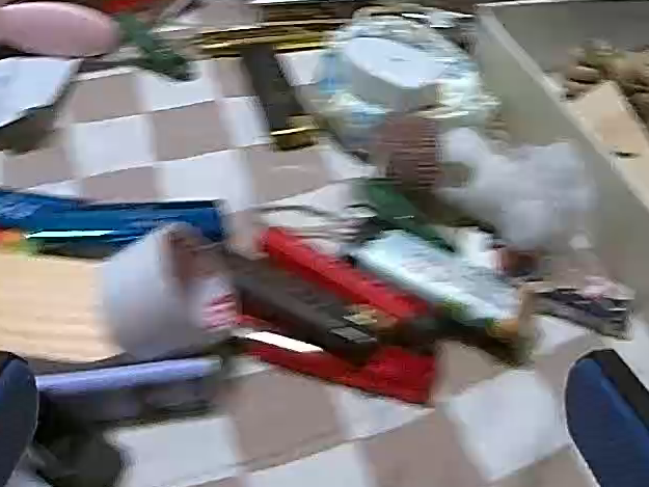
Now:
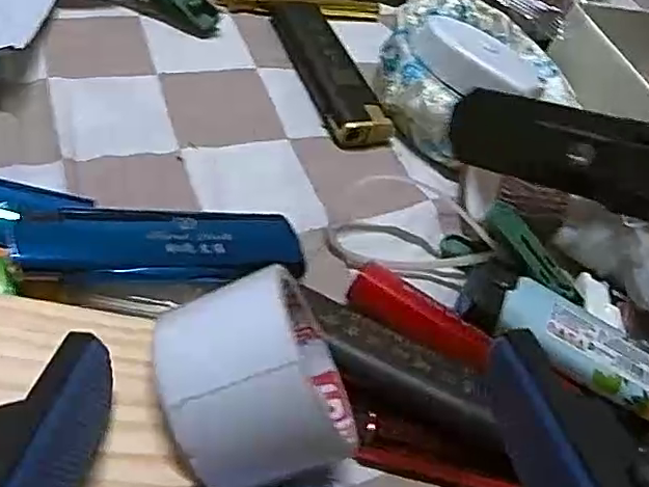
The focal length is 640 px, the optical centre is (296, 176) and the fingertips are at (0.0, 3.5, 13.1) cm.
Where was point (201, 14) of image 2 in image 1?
[180, 63]
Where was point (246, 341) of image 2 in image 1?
[140, 264]
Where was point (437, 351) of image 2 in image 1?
[316, 285]
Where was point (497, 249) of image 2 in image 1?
[378, 212]
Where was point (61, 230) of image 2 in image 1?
[65, 218]
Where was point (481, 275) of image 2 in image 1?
[363, 231]
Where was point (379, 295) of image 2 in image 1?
[275, 249]
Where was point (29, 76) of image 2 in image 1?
[57, 124]
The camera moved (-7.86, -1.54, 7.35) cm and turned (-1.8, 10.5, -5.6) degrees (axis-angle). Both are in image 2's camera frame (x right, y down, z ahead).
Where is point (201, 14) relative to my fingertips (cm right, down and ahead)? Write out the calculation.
Same point in image 1: (180, 63)
Lens distortion: small
With the camera's turn undone = (180, 63) rotated by (1.8, -10.5, 5.6) degrees = (66, 18)
Disparity in x = 66 - 201 = -135 px
Pixels from centre = 66 - 296 = -230 px
Depth = (focal length × move right - pixels from centre × move ahead) / disparity = (640 × (-7.86) - (-230) × 7.35) / (-135) = (-5030.4 - (-1690.5)) / (-135) = -3339.9 / (-135) = 24.7 cm
Right of the camera ≈ -3.8 cm
Down from the camera ≈ -6.4 cm
From the fingertips = (right, down, depth) - fingertips = (-3.8, -6.4, 24.7) - (0.0, 3.5, 13.1) = (-3.8, -9.9, 11.6) cm
Is that point where the fingertips would close? no
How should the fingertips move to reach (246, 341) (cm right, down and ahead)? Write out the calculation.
Same point in image 1: (140, 264)
Lens distortion: small
With the camera's turn undone = (140, 264) rotated by (1.8, -10.5, 5.6) degrees = (2, 226)
Disparity in x = 2 - 246 = -244 px
Pixels from centre = 2 - 296 = -294 px
Depth = (focal length × move right - pixels from centre × move ahead) / disparity = (640 × (-7.86) - (-294) × 7.35) / (-244) = (-5030.4 - (-2160.9)) / (-244) = -2869.5 / (-244) = 11.8 cm
Right of the camera = (x - centre x) × depth / focal length = (246 - 296) × 11.8 / 640 = -0.9 cm
Down from the camera = (y - centre y) × depth / focal length = (341 - 176) × 11.8 / 640 = 3.0 cm
From the fingertips = (right, down, depth) - fingertips = (-0.9, 3.0, 11.8) - (0.0, 3.5, 13.1) = (-0.9, -0.5, -1.3) cm
Is that point where the fingertips would close? yes
